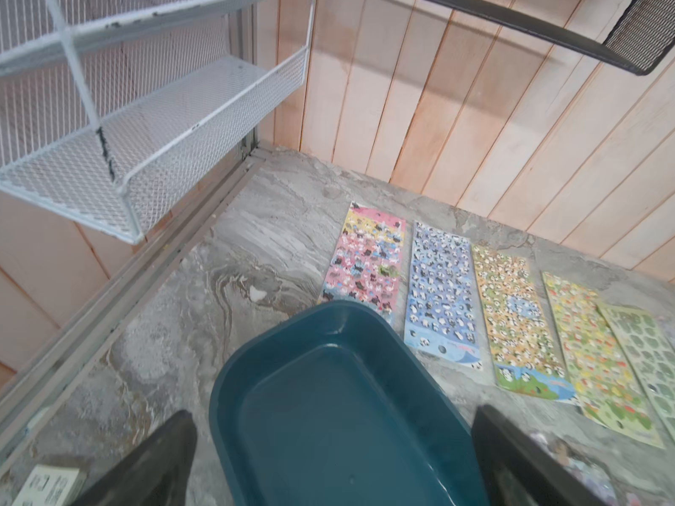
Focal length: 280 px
Q: Is the spot at (216, 270) further back in the scene than the spot at (314, 371)? (Y/N)
A: Y
Q: Do you think the spot at (303, 68) or the spot at (56, 395) is closer to the camera?
A: the spot at (56, 395)
Q: What's the camera's distance to the spot at (14, 346)?
A: about 10.5 inches
Q: What's the distance from my viewpoint to the spot at (165, 300)?
A: about 12.1 inches
